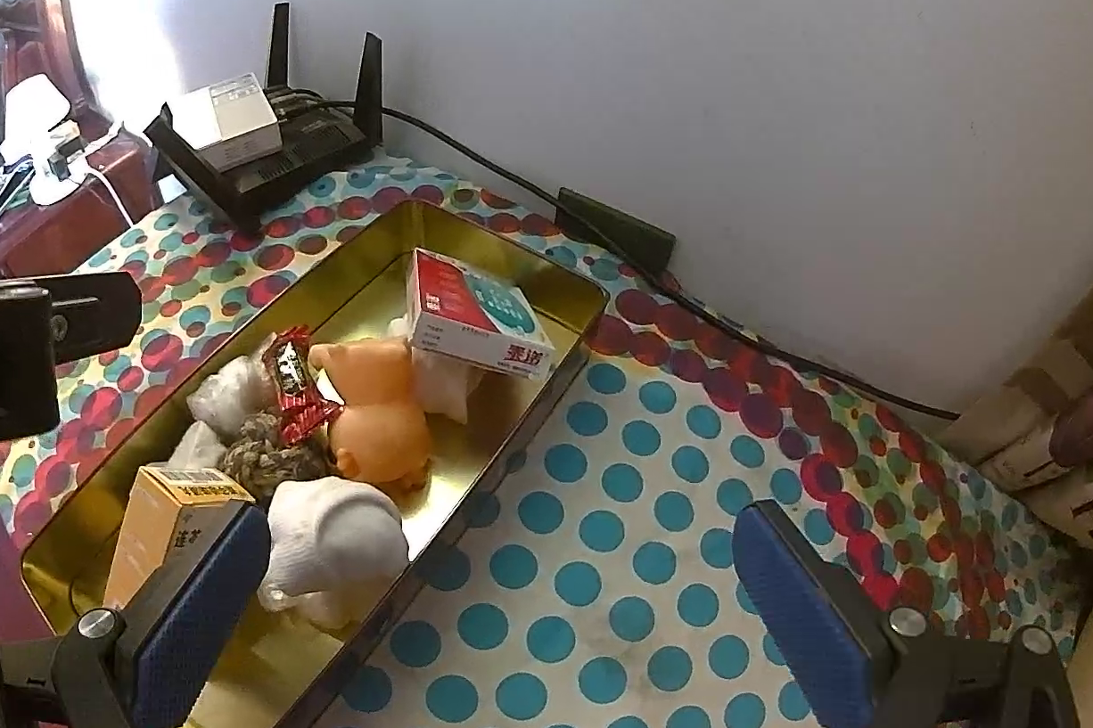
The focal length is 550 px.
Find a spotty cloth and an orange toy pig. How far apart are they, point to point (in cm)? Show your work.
Spotty cloth: at (584, 715), depth ≈ 21.8 cm
Orange toy pig: at (381, 442), depth ≈ 25.0 cm
Offset across the image ≈ 16.3 cm
Depth offset = 25.0 - 21.8 = 3.2 cm
Total distance = √(offset across the image² + depth offset²) = √(16.3² + 3.2²) = 16.6 cm
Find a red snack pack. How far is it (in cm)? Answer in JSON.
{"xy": [307, 410], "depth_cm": 24.7}
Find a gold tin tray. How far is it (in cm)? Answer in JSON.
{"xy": [277, 675], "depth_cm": 21.4}
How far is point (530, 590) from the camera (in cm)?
25.8
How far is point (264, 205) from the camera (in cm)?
40.8
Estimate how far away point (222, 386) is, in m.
0.252
